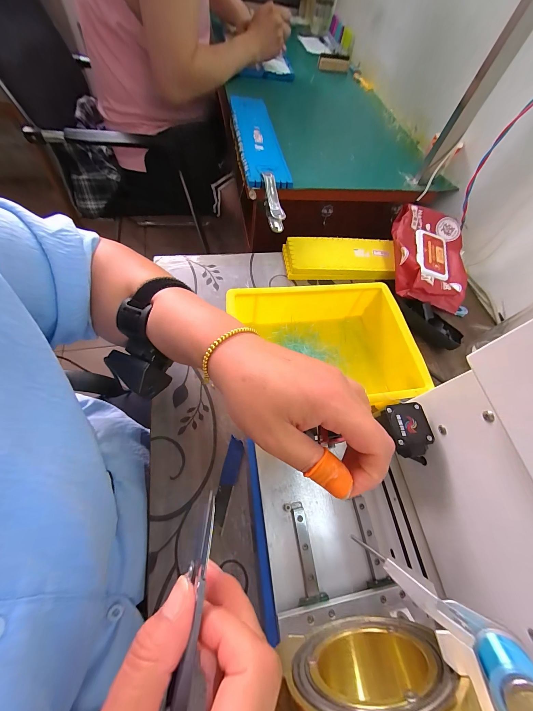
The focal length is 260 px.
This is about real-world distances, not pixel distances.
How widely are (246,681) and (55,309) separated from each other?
0.280 m

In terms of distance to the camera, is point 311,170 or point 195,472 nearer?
point 195,472

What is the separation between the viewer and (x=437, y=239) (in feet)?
1.546

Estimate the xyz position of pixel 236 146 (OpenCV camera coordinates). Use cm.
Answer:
(-6.3, -44.1, 54.5)

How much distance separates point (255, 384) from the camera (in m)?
0.165

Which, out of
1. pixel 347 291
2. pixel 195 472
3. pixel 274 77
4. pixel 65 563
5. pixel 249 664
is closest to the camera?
pixel 249 664

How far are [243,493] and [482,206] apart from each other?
66.2 cm

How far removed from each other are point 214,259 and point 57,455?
38.5cm

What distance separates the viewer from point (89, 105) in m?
1.008

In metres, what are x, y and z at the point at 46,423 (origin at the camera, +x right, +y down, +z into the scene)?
(-0.159, 0.049, 0.186)

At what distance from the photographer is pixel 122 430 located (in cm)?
34.8

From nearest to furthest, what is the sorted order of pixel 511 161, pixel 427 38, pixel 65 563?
pixel 65 563, pixel 511 161, pixel 427 38

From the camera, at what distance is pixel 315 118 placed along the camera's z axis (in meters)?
0.970

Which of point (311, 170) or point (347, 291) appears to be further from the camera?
point (311, 170)

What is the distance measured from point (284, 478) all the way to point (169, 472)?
13.7cm

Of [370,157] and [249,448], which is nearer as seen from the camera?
[249,448]

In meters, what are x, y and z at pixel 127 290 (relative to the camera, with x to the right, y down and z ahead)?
(-0.131, -0.061, 0.243)

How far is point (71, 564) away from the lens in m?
0.173

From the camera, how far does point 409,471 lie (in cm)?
29.6

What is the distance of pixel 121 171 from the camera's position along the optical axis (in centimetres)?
91.4

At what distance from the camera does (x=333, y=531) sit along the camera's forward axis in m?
0.282
